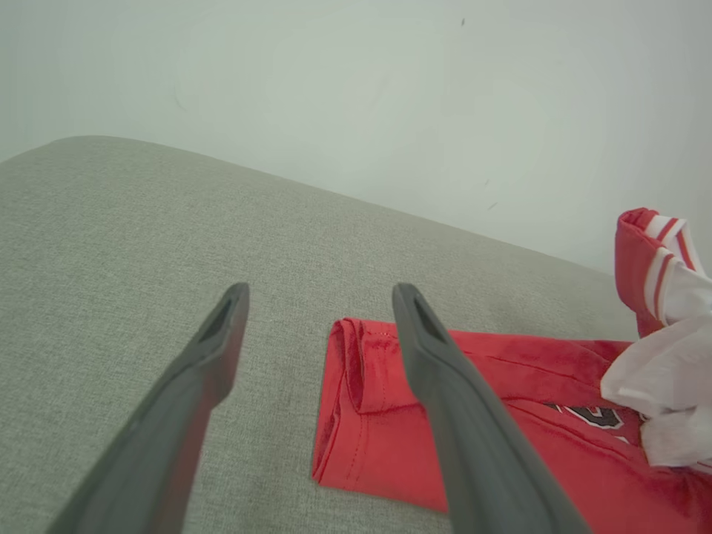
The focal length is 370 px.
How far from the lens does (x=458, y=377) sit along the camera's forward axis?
0.074 m

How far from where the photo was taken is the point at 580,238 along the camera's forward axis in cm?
71.5

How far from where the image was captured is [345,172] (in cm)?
61.6

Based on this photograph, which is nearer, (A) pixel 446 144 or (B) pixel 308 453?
(B) pixel 308 453

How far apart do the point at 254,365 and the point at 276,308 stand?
0.047 meters

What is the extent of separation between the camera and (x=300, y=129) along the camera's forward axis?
57.3cm

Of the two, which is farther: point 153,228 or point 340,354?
point 153,228

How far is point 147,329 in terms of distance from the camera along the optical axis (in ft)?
0.654

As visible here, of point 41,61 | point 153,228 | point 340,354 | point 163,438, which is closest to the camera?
point 163,438

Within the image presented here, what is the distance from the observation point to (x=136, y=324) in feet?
0.655

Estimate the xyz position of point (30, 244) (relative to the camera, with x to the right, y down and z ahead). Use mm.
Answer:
(-225, -15, 221)

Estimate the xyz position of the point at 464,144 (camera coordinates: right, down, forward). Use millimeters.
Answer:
(175, -201, 603)

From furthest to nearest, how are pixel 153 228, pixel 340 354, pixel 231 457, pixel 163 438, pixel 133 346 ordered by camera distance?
pixel 153 228 > pixel 340 354 > pixel 133 346 > pixel 231 457 > pixel 163 438

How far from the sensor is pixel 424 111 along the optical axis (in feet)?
1.870

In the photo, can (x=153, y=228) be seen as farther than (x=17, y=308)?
Yes

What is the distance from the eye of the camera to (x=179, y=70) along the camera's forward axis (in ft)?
1.682

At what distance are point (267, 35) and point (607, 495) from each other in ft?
1.996

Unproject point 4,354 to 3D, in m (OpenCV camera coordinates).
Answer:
(-0.182, 0.046, 0.163)

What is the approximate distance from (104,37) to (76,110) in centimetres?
13.1

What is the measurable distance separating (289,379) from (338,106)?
0.472 m

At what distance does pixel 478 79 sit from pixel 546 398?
478mm

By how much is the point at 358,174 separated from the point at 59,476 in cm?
55.7

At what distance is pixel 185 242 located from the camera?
0.874 ft
